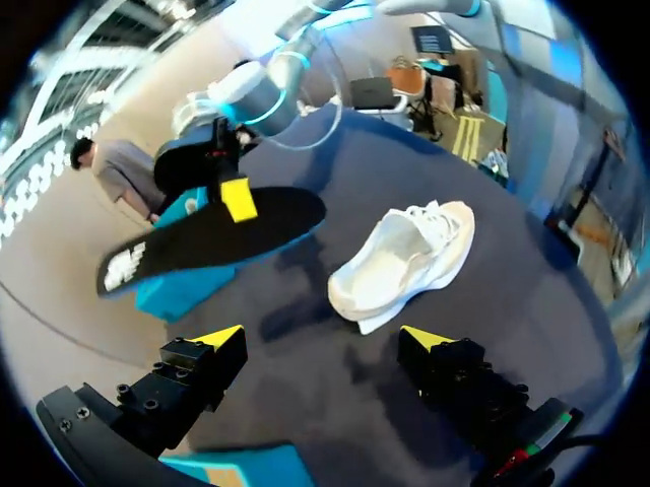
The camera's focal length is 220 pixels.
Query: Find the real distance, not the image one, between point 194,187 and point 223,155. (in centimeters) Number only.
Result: 6.1
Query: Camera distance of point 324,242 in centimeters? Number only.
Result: 45.9
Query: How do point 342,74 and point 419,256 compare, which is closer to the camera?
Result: point 419,256
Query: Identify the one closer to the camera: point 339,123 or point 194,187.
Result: point 194,187
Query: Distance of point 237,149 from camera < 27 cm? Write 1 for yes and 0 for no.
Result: 1
